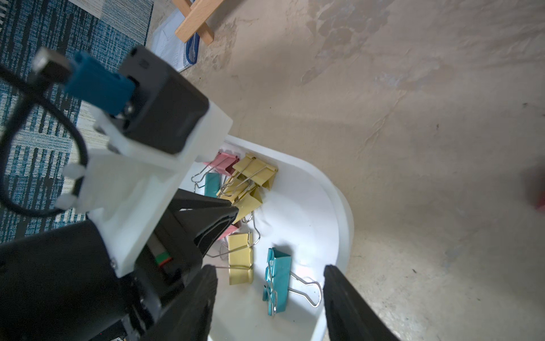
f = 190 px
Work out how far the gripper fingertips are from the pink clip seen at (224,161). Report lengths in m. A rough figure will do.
approx. 0.18 m
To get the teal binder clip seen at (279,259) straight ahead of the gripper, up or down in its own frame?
down
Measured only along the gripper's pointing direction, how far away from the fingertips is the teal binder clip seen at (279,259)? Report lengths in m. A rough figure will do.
approx. 0.07 m
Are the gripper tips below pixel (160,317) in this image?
no
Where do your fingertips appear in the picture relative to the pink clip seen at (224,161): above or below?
below
